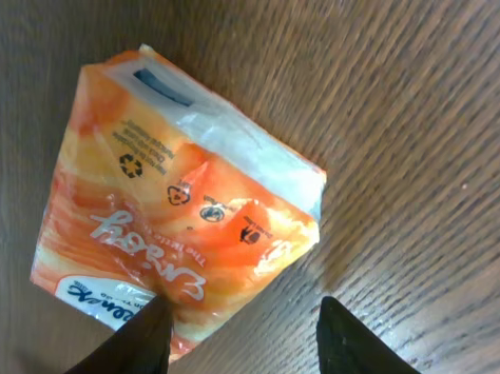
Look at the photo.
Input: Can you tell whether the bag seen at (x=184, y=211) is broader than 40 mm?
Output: yes
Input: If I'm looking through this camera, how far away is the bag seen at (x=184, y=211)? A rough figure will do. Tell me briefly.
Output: 75 mm from the camera.
